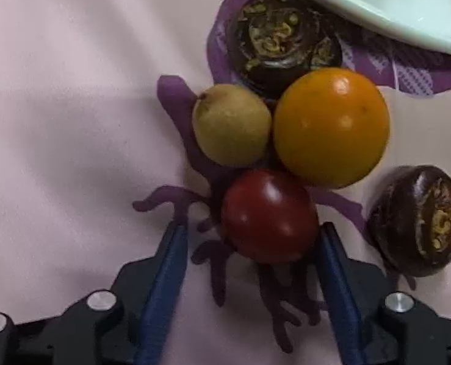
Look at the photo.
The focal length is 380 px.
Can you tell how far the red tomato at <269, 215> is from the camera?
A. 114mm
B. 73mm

A

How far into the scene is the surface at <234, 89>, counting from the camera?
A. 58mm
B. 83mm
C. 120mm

C

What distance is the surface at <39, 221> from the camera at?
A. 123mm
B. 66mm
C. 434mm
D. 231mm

A

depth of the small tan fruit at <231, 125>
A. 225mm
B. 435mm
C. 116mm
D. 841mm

C

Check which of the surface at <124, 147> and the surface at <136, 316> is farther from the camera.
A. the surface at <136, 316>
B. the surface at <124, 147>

B

